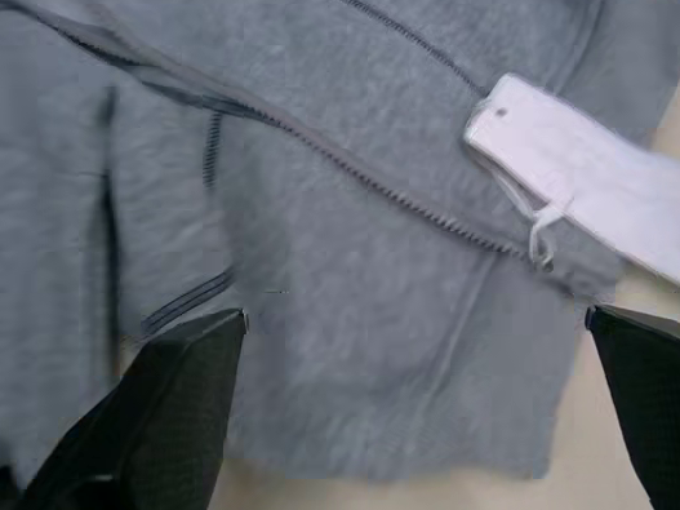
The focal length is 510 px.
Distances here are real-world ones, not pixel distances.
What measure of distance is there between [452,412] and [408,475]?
2.6 centimetres

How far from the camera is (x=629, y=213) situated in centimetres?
21.3

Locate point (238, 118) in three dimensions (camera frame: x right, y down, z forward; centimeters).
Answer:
(-3.8, -5.1, 19.5)

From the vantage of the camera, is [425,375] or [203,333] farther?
[425,375]

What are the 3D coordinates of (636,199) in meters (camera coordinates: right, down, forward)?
(0.128, -0.024, 0.215)

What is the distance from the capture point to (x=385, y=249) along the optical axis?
197mm

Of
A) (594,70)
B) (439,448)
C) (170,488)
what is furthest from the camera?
(594,70)

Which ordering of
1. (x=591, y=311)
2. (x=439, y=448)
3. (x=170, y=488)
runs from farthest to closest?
(x=439, y=448) → (x=591, y=311) → (x=170, y=488)

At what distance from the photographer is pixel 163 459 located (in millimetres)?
64

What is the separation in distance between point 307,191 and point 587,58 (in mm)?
153

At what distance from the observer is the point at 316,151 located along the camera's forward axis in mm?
199

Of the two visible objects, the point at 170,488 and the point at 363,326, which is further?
the point at 363,326

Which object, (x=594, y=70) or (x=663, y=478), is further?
(x=594, y=70)

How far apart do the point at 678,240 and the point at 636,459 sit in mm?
165

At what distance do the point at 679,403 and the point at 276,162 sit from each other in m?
0.15

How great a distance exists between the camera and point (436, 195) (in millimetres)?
204

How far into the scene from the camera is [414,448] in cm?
17.1

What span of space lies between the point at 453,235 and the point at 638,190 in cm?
8.8

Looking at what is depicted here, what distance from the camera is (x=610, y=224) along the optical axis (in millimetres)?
210

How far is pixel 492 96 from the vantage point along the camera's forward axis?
228 mm

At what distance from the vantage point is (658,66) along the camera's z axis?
242mm

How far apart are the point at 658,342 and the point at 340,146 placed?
0.480ft

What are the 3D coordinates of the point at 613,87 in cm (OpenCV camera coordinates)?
(12.8, -7.9, 23.4)
